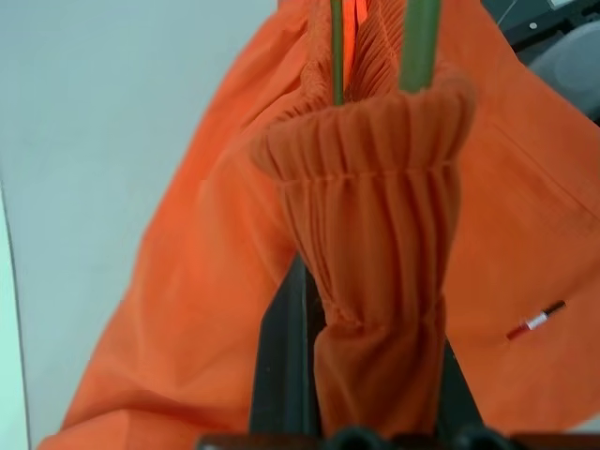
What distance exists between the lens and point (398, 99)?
72mm

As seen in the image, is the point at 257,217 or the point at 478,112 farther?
the point at 478,112

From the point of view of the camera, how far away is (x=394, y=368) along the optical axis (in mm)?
67

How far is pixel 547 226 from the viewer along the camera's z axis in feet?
0.56

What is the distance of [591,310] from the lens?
0.17 meters

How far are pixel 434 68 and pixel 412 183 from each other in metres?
0.03

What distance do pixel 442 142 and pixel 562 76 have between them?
414 millimetres

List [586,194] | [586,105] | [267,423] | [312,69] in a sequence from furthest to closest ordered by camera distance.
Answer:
[586,105] > [586,194] > [312,69] > [267,423]

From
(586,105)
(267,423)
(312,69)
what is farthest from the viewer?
(586,105)

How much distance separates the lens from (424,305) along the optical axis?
0.233ft

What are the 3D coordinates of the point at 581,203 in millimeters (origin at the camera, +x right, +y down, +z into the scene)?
(132, -10, 169)

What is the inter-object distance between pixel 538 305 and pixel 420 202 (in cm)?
14.3

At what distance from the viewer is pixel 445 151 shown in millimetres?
73

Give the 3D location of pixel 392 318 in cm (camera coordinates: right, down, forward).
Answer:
(1.7, 1.8, 6.9)

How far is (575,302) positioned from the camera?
0.17 metres

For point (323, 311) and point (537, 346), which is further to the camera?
point (537, 346)

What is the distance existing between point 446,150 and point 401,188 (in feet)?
0.04

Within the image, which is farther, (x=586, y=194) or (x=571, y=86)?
(x=571, y=86)

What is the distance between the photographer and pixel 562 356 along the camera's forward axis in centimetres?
17.5

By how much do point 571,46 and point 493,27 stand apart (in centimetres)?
25.2

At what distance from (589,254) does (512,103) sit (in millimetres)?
81

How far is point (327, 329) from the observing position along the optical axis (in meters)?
0.07

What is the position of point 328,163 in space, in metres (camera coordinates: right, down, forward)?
(0.006, -0.012, 0.073)
